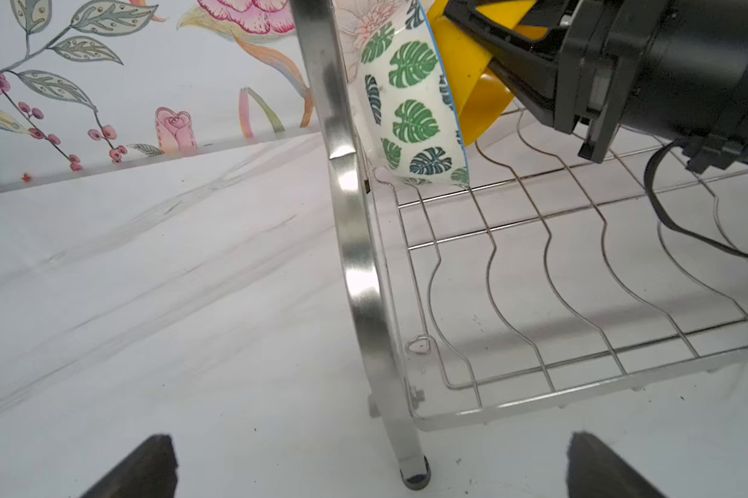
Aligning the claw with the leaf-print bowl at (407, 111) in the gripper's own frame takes 0.9 inches to the right and 1.6 inches up.
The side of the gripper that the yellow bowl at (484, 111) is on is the right.
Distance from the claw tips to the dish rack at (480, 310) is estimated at 7.9 inches.
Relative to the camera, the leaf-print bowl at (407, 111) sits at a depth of 8.8 inches.
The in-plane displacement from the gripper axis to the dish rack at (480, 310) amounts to 3.0 inches to the right and 3.3 inches down.
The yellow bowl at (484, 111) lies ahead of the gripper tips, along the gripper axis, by 8.0 inches.
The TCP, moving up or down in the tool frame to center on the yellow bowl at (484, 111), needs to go 1.3 inches up.
